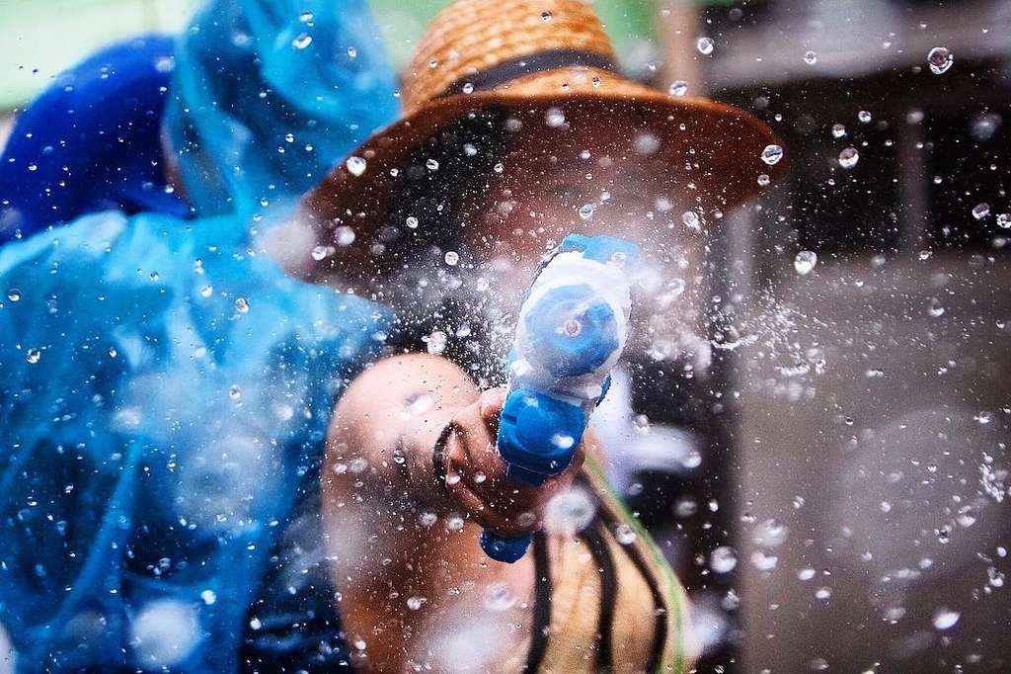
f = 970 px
The longest visible dimension of the woven straw hat brim is 34.0 centimetres.
